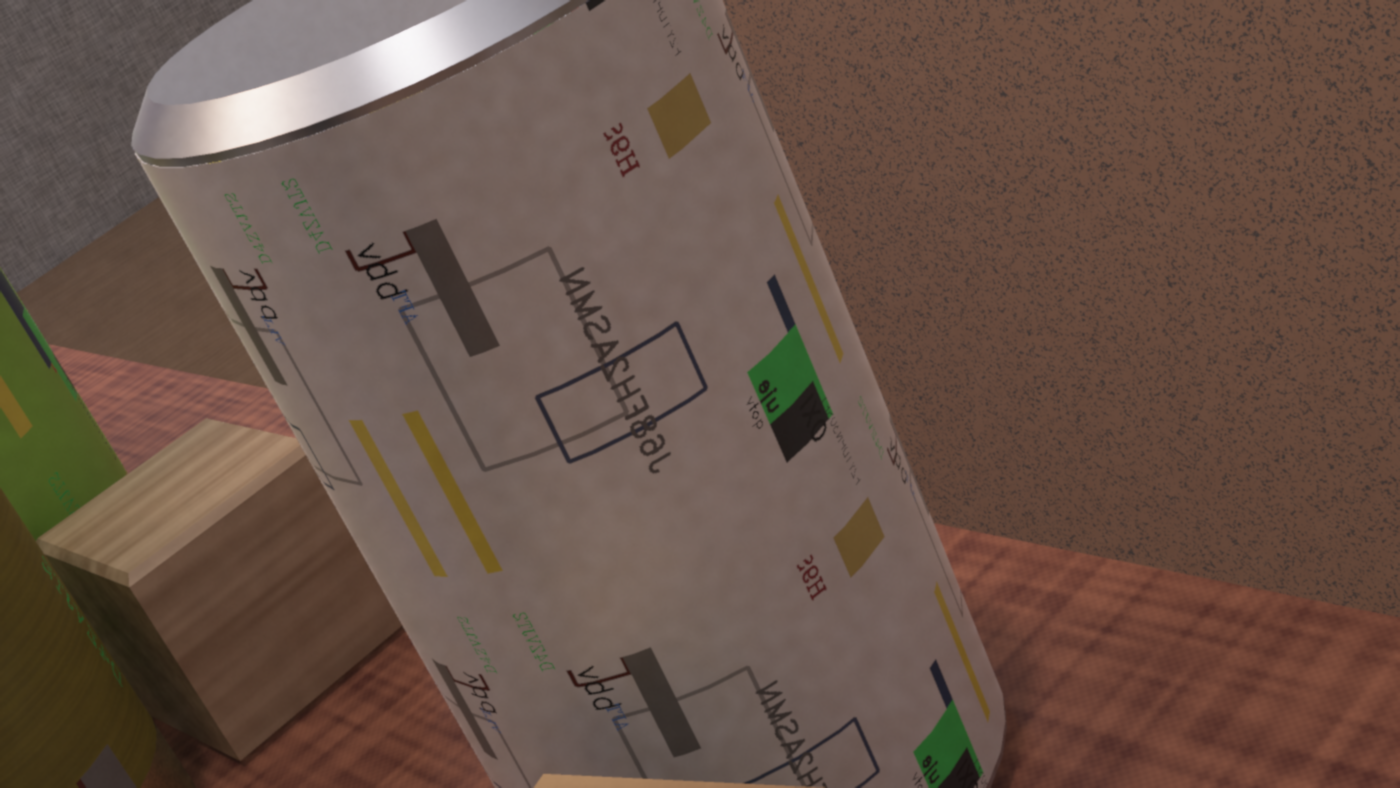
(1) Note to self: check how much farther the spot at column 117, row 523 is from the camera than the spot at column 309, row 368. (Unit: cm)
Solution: 12.6 cm
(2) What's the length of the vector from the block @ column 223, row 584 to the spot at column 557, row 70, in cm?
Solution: 16.0 cm
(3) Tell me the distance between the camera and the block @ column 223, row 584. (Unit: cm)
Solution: 31.8 cm
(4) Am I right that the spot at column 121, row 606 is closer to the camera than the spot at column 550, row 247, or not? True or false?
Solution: False
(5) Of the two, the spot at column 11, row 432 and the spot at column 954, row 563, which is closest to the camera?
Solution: The spot at column 954, row 563
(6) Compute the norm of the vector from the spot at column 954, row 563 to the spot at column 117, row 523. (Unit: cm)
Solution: 14.3 cm
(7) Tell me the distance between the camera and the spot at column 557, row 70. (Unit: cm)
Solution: 18.6 cm
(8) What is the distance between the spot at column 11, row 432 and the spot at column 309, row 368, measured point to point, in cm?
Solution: 16.1 cm
